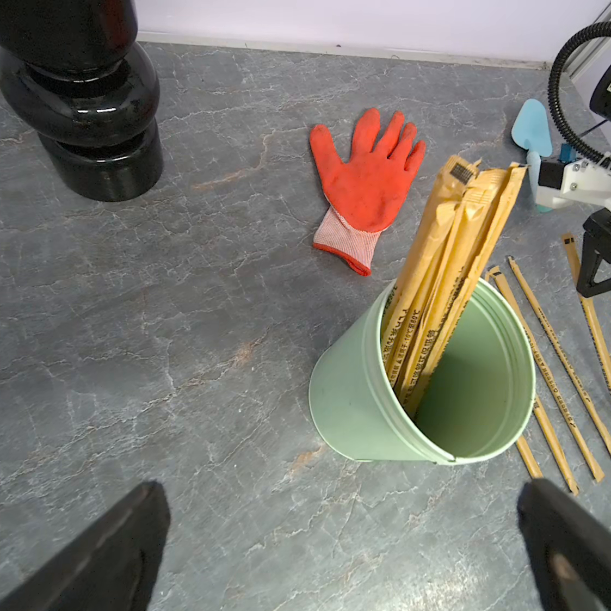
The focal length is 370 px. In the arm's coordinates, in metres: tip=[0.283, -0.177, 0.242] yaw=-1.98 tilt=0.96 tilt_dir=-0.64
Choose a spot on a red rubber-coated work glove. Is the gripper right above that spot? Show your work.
Red rubber-coated work glove: at (366, 186)
Where the gripper would land: (248, 490)
Error right in the picture: about 0.102 m
Error up in the picture: about 0.294 m
Picture right, in the arm's axes = (cos(yaw), sin(yaw)) = (cos(-1.98), sin(-1.98)) = (-0.398, -0.917)
Picture up, in the arm's axes = (-sin(yaw), cos(yaw)) = (0.917, -0.398)
Move = error right * picture right + error up * picture up = 0.102 * (-0.398, -0.917) + 0.294 * (0.917, -0.398) = (0.229, -0.211) m
New position = tip + move = (0.283, -0.177) + (0.229, -0.211) = (0.512, -0.388) m
Distance to move = sqrt(0.229^2 + (-0.211)^2) = 0.311 m
Lined up (within 0.02 m)? 0.311 >= 0.02, so no
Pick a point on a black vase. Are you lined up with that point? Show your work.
Black vase: at (75, 71)
Where the gripper would land: (248, 490)
Error right in the picture: about -0.146 m
Error up in the picture: about 0.229 m
Picture right, in the arm's axes = (cos(yaw), sin(yaw)) = (cos(-1.98), sin(-1.98)) = (-0.398, -0.917)
Picture up, in the arm's axes = (-sin(yaw), cos(yaw)) = (0.917, -0.398)
Move = error right * picture right + error up * picture up = -0.146 * (-0.398, -0.917) + 0.229 * (0.917, -0.398) = (0.268, 0.043) m
New position = tip + move = (0.283, -0.177) + (0.268, 0.043) = (0.551, -0.134) m
Distance to move = sqrt(0.268^2 + 0.043^2) = 0.271 m
Lined up (within 0.02 m)? 0.271 >= 0.02, so no
